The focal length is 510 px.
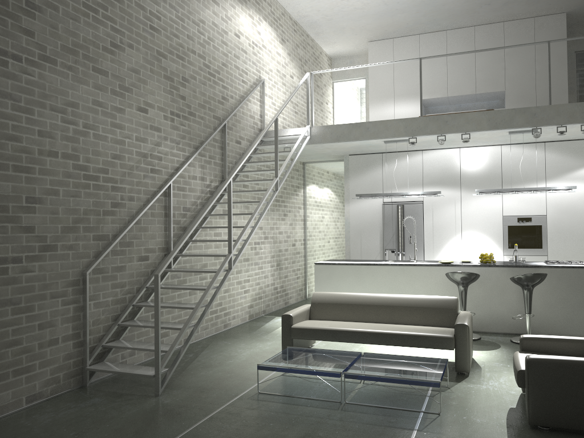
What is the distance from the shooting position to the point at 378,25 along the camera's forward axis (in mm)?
11144

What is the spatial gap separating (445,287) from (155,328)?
453 centimetres

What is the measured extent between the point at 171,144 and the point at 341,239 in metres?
5.17

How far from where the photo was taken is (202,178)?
23.5ft

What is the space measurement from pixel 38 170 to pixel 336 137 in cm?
512

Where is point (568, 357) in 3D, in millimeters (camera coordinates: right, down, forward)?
(2067, 1032, 3775)

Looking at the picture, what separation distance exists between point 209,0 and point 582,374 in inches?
262

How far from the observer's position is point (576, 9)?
34.3 feet

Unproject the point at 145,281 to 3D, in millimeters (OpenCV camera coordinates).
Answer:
(-1727, 735, 5949)

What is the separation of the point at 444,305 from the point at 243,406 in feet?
8.98

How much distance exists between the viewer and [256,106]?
29.3ft

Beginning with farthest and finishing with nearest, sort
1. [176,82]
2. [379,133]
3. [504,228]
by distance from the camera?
1. [504,228]
2. [379,133]
3. [176,82]

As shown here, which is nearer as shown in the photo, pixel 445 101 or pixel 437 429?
pixel 437 429

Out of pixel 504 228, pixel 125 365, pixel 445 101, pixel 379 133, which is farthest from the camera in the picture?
pixel 445 101

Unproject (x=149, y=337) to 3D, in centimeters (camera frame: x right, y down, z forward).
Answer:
(-169, 141, 600)

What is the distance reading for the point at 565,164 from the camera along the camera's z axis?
8641 millimetres

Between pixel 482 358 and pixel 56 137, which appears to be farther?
pixel 482 358

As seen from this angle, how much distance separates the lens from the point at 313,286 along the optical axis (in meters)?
11.0

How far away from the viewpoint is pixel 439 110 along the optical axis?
1224cm

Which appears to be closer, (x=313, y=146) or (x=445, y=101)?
(x=313, y=146)

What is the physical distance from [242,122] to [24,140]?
431 cm

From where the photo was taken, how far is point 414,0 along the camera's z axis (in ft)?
32.6

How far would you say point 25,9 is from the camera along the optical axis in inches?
176
